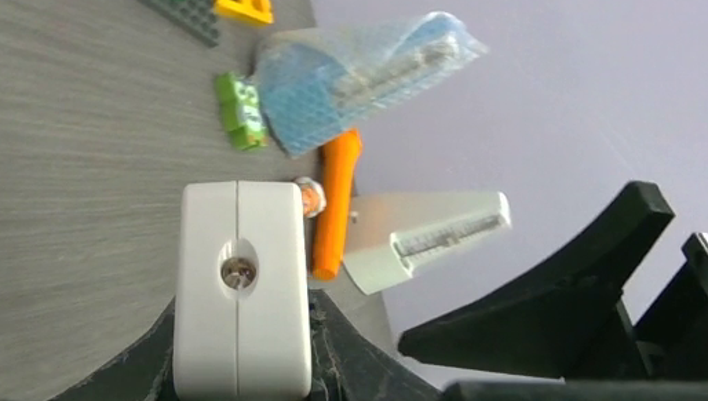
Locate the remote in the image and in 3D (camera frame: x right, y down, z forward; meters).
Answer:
[240,292], at (-0.018, 0.014, 0.090)

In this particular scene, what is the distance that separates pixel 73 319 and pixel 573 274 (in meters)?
0.253

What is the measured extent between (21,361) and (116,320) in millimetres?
74

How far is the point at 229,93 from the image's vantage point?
0.543 m

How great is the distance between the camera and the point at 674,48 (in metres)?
0.813

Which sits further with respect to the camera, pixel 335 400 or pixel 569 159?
pixel 569 159

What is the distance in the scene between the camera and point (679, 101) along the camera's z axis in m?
0.810

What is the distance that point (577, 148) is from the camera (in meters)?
0.843

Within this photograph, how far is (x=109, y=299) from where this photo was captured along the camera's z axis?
34.2 centimetres

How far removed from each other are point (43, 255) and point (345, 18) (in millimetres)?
724

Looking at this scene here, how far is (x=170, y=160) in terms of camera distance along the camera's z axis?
44.4 centimetres

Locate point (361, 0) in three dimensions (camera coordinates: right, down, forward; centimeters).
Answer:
(0.8, -30.5, 93.1)

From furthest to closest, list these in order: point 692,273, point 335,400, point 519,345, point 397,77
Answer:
point 397,77 > point 519,345 > point 692,273 > point 335,400

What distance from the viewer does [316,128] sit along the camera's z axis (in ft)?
2.095

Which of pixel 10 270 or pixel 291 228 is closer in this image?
pixel 291 228

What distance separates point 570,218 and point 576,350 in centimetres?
59.9

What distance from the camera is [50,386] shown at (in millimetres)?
284

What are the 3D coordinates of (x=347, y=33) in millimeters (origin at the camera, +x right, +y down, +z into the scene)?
(-8, -171, 623)
